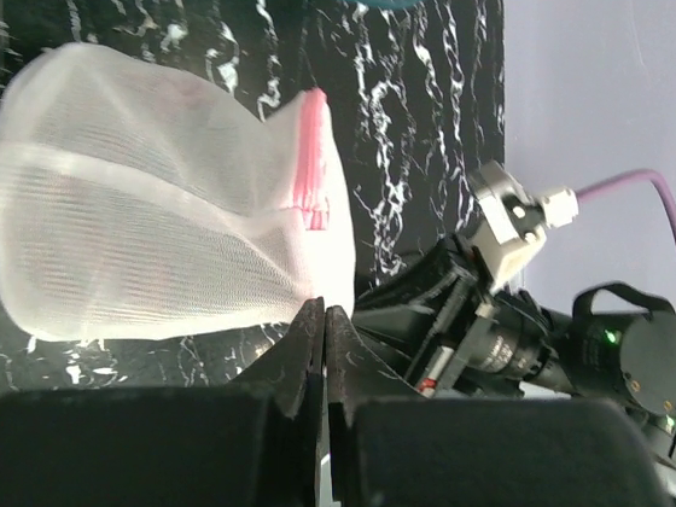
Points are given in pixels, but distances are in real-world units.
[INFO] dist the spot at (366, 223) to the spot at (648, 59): 15.4 in
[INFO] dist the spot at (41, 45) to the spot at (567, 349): 14.5 in
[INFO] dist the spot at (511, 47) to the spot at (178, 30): 18.9 in
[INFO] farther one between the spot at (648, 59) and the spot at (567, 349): The spot at (648, 59)
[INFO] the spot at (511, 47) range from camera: 24.8 in
